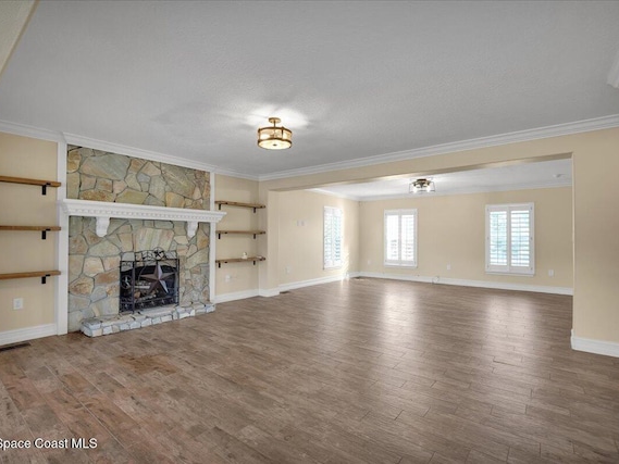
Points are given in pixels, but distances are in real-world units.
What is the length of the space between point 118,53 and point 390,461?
10.4ft

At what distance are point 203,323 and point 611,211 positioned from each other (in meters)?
5.20

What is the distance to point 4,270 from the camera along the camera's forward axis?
12.1 feet

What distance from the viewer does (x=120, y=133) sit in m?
4.03

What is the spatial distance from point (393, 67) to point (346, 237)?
7483 millimetres

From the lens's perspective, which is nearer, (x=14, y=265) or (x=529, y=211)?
(x=14, y=265)

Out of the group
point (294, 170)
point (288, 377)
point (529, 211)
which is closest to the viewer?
point (288, 377)

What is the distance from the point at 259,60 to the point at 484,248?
7798 millimetres

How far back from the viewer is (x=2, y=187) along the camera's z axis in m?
3.69

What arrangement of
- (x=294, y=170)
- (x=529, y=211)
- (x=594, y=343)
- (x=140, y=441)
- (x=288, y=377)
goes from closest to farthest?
(x=140, y=441) → (x=288, y=377) → (x=594, y=343) → (x=294, y=170) → (x=529, y=211)

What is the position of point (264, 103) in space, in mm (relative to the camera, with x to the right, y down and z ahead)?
(-433, -1235, 3131)

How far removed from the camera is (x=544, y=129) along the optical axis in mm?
3908

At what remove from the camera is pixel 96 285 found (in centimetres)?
445

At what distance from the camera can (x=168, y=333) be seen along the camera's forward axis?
4.28m

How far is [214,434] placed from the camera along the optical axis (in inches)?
83.5

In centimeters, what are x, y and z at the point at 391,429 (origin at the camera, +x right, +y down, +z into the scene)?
(54, 132, 220)

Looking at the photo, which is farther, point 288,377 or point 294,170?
point 294,170

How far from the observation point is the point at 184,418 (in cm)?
228

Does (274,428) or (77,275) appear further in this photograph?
(77,275)

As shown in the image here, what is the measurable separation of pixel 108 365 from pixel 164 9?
314 centimetres

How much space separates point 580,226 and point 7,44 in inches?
203

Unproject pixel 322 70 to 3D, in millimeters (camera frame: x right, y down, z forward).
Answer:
(97, -1246, 2517)

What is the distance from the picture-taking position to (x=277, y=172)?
21.2 ft
